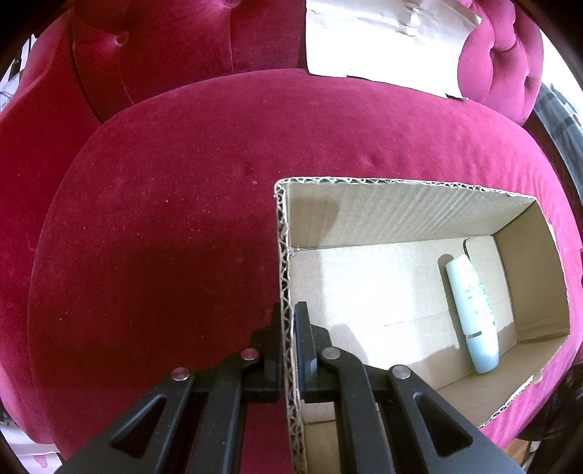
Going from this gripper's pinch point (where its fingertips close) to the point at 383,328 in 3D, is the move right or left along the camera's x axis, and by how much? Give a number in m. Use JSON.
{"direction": "right", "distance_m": 0.059}

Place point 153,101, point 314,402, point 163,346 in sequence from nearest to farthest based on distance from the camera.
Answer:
point 314,402, point 163,346, point 153,101

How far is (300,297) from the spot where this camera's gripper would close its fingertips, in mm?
10

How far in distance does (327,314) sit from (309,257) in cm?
3.8

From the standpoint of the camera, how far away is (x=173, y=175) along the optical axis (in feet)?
0.553

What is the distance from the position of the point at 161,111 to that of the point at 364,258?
291 millimetres

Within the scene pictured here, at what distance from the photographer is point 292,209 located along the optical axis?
0.103m

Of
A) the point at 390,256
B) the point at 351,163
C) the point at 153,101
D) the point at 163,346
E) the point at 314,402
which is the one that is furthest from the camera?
the point at 153,101

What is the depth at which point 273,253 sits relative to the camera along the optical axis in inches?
5.64

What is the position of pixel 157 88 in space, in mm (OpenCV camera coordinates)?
(-215, -265, 247)

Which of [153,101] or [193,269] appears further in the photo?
[153,101]

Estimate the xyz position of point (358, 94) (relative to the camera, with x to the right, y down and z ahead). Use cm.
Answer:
(8.5, -19.2, 21.7)

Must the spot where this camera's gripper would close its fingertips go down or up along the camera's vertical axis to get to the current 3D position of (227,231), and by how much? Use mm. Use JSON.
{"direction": "up", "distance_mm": 48}

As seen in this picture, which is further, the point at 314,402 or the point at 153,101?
the point at 153,101

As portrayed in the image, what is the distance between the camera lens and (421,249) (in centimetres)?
14.4

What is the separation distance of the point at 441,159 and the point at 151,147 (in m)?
0.304

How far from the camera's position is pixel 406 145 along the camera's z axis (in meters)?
0.185

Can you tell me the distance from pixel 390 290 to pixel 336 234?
5.2 centimetres

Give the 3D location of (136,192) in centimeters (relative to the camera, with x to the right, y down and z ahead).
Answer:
(-13.7, -5.2, 16.3)

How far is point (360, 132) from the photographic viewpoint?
189 millimetres

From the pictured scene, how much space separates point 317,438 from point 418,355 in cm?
8.3

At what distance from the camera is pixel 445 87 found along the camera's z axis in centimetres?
24.1

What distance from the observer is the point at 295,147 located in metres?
0.179

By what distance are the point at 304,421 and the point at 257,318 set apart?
70 mm

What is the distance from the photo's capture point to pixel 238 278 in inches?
5.38

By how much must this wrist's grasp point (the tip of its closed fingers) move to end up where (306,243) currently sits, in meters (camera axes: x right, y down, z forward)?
(0.011, -0.039, 0.006)
